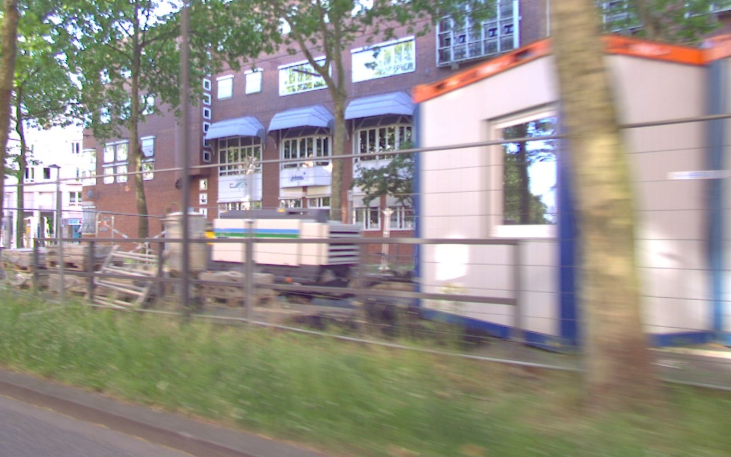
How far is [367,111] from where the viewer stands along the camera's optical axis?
3214 centimetres

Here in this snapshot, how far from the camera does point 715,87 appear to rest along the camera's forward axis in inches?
232

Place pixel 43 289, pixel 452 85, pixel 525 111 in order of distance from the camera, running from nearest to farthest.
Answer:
pixel 525 111 < pixel 452 85 < pixel 43 289

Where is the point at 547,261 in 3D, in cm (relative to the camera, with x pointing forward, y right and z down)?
(547, 159, 28)

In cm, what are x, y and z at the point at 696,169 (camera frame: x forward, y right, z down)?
(423, 217, -38)

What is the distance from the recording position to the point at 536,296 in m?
5.59

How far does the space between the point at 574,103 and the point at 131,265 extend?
20.7 ft

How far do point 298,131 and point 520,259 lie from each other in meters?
31.5

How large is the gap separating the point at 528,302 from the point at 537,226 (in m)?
0.95

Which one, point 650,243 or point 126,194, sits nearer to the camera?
point 650,243

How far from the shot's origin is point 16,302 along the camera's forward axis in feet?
25.1

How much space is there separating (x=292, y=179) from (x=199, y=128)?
29.0ft

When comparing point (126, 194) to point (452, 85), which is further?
point (126, 194)

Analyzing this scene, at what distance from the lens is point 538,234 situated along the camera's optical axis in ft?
18.6

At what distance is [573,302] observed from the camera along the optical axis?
206 inches

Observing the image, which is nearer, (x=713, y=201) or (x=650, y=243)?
(x=650, y=243)

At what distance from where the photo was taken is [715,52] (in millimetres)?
5942

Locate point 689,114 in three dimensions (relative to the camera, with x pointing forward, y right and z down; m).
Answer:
(4.22, 2.13, -0.74)

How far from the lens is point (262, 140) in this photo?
38038 millimetres

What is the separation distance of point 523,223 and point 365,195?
93.4 feet

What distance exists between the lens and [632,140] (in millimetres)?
4168

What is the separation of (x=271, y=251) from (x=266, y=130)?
2968 cm

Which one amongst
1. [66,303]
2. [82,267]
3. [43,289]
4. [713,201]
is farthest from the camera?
[713,201]
